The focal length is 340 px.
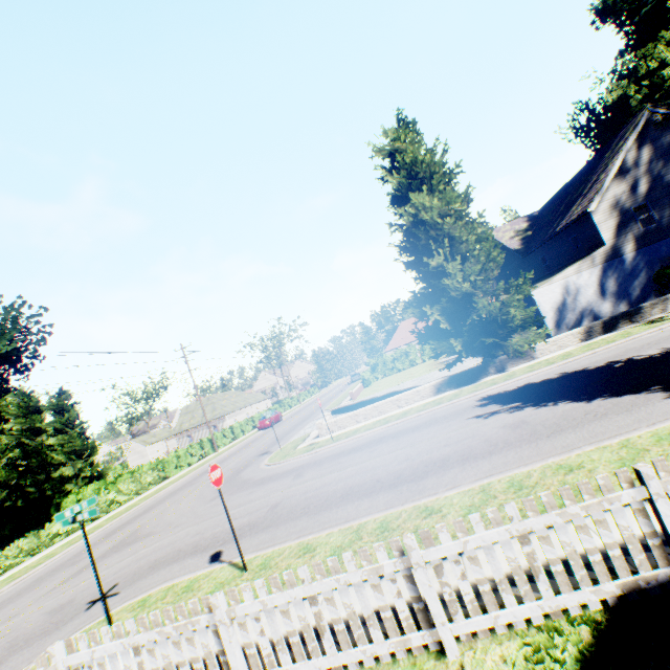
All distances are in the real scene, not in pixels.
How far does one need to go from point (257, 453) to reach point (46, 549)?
11971 millimetres

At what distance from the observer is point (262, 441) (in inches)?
1168

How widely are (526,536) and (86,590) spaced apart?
1244 centimetres

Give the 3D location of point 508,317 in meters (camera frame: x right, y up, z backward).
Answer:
(8.90, 0.89, -17.20)

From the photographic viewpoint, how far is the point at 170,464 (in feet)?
95.3

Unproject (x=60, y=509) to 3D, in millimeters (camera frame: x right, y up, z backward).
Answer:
(-25417, -16122, -30984)

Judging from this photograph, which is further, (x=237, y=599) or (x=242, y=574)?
(x=242, y=574)

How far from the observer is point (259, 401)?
70.9 meters

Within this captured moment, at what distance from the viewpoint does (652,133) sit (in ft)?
66.7

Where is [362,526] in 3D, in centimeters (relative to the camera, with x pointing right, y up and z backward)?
(58, -402, -705)

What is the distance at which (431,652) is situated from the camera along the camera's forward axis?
12.2 ft

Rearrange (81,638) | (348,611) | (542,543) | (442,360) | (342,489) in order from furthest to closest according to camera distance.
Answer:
(442,360)
(342,489)
(81,638)
(348,611)
(542,543)

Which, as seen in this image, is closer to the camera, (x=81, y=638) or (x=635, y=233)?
(x=81, y=638)

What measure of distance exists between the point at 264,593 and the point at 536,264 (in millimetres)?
32854

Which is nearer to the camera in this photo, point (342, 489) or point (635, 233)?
point (342, 489)

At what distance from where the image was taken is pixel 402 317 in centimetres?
7462

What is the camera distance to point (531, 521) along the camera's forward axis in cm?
355

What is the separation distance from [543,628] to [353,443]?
1207 cm

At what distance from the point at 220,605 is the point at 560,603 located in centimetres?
381

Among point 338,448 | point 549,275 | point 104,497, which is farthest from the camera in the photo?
point 549,275

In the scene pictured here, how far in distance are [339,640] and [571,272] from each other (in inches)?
927

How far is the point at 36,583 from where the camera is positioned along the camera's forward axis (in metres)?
12.7

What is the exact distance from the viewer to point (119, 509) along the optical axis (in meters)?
22.1
